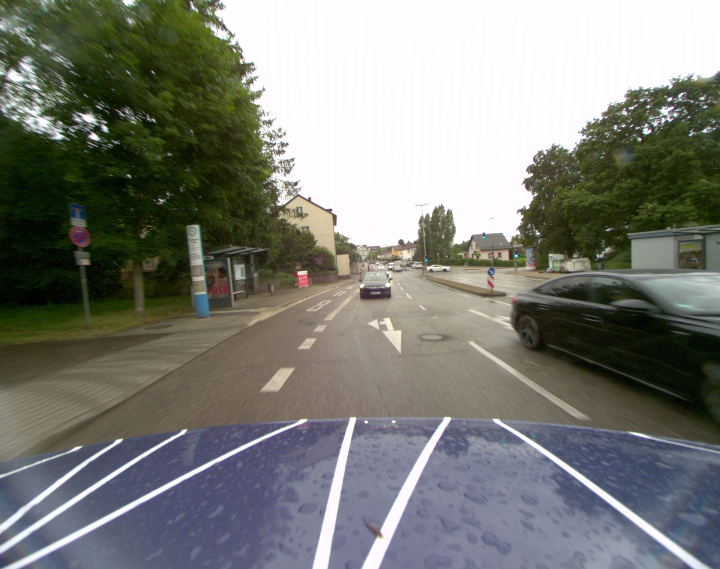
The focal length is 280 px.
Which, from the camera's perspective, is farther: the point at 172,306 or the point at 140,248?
the point at 172,306

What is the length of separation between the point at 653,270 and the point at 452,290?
51.1ft

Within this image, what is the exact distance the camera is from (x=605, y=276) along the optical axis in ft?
86.7

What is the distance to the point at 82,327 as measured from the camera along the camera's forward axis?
8909mm

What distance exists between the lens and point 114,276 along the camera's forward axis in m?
16.7

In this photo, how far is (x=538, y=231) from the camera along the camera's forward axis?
1664 inches

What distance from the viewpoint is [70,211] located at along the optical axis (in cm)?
914

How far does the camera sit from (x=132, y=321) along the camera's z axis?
32.3 feet

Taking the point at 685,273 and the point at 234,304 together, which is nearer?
the point at 234,304

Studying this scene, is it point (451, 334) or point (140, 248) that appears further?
point (140, 248)

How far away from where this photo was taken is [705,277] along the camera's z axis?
18.2 m

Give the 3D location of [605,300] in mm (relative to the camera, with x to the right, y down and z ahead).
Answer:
(4399, 290, 5158)

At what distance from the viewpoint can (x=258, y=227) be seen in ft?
58.9

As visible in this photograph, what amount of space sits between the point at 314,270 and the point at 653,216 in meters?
32.3

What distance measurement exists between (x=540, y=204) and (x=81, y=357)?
47557 mm

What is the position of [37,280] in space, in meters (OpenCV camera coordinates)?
(-13.90, -0.20, 11.68)

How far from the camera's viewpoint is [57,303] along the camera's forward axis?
13.7 m

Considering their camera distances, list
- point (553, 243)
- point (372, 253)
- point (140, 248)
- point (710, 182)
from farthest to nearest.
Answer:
1. point (372, 253)
2. point (553, 243)
3. point (710, 182)
4. point (140, 248)

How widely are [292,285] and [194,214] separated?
53.7ft

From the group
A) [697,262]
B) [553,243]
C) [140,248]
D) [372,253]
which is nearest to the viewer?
[140,248]

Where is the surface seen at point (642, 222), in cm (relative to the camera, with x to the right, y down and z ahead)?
(2383, -528, 2423)

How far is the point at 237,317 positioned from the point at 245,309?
2208 mm

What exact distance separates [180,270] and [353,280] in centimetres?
2404
